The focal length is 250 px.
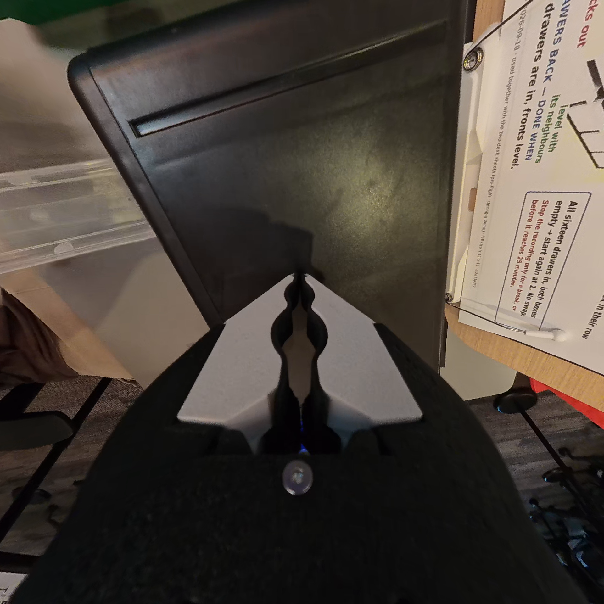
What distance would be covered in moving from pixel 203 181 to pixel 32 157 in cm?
33.0

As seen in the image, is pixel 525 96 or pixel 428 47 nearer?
pixel 428 47

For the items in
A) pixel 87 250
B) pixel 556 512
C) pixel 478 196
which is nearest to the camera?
pixel 478 196

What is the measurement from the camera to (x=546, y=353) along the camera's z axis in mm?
233

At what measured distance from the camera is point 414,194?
0.133m

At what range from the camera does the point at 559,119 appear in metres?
0.158

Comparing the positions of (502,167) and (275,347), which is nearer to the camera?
(275,347)

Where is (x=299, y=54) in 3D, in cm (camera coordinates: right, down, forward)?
(-0.1, -9.9, 10.1)

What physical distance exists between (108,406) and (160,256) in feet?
5.278

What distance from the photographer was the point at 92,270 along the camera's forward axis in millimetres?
368

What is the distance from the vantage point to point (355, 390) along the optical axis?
71 mm

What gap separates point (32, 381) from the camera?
51.7 cm

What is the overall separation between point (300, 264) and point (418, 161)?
0.257 feet

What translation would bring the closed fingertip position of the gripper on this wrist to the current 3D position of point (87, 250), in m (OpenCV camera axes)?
(-0.295, -0.056, 0.197)

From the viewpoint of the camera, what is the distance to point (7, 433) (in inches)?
18.69

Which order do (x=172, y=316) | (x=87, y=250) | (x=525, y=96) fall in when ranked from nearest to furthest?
1. (x=525, y=96)
2. (x=87, y=250)
3. (x=172, y=316)

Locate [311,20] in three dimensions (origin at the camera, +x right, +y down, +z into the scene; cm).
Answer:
(0.4, -10.7, 9.6)

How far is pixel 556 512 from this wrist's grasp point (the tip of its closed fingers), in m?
4.278

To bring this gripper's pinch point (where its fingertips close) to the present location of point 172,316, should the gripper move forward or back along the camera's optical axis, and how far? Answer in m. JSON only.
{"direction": "forward", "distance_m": 0.267}

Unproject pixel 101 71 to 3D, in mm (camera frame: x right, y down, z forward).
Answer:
(-79, -91, 100)

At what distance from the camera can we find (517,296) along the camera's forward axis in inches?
8.94

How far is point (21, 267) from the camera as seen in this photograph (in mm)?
353

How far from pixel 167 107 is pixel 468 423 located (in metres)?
0.156

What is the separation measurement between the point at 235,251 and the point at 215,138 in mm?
54

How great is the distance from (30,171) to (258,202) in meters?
0.357

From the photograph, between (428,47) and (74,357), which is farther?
(74,357)

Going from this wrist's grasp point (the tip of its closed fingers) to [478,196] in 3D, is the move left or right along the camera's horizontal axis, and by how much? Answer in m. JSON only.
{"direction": "right", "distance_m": 0.149}
